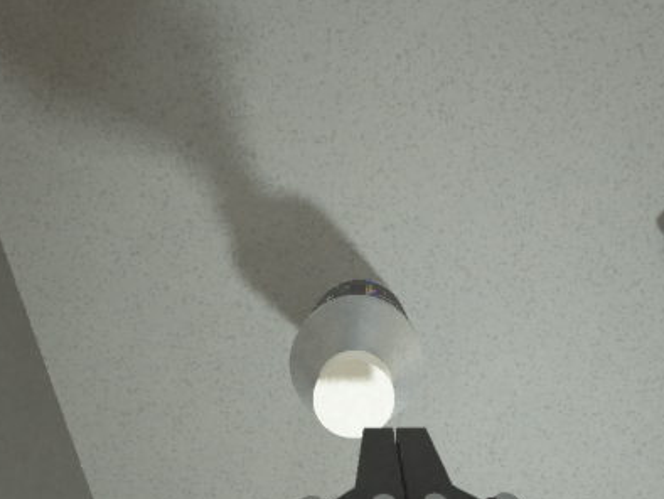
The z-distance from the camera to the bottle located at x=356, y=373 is 149 mm.
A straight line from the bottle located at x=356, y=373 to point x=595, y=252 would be 213 mm long.
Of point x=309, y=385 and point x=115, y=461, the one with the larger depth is point x=115, y=461.
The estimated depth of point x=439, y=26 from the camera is 273 mm.
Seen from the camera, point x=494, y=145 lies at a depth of 272 mm.
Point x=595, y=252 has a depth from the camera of 268 mm.
